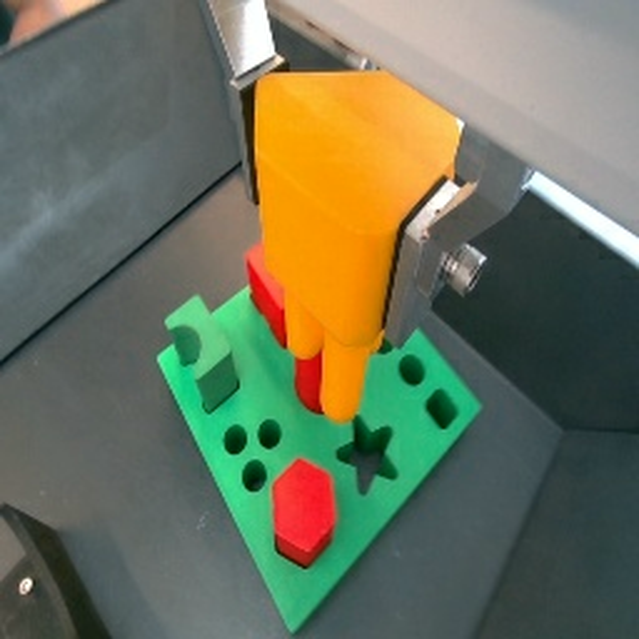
I need the depth offset of the point at (223,173) relative to the point at (175,527), please. In inches, please. Answer in JSON.
Answer:
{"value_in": 7.8}
So how far away from us is the point at (33,572) in this picture, in inches? Answer in JSON.
Answer:
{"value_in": 13.5}
How far would I have to move to get from the point at (560,490) to the point at (175,527) in a straight line, in inches? Answer in JSON.
Answer:
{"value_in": 14.6}
Give me the range from the camera to the point at (300,141). In inches, please. Answer in JSON.
Answer:
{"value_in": 5.0}
Tell me if the point at (23,502) is beyond 40 inches from the camera. Answer in JSON.
Answer:
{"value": false}
What's the camera depth reading for the point at (560,490), in inches? Answer in JSON.
Answer:
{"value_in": 14.7}
Find the depth of the point at (71,463). In inches, please. Answer in JSON.
Answer:
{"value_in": 15.5}
Straight-line distance, the point at (33,572) to the point at (223,173), in inches? Answer in JSON.
Answer:
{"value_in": 16.3}
